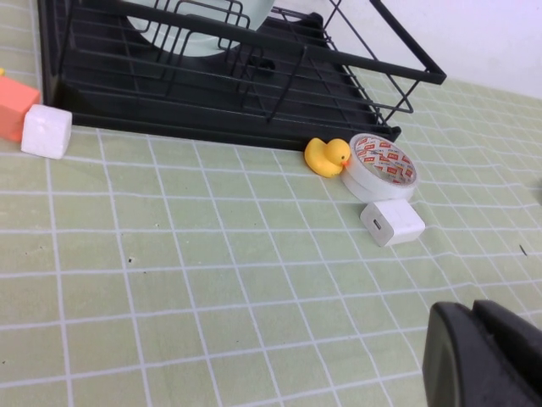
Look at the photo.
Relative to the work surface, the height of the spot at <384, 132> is twenty-eight millimetres.
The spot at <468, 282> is zero millimetres above the work surface.
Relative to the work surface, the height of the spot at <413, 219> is twenty-seven millimetres.
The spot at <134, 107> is twenty-six millimetres above the work surface.
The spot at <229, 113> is thirty-one millimetres above the work surface.
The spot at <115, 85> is twenty-nine millimetres above the work surface.
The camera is three hundred thirty-two millimetres above the work surface.
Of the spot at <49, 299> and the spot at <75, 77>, the spot at <49, 299> is lower.
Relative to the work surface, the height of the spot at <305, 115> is twenty-four millimetres.
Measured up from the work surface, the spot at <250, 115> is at thirty-four millimetres.
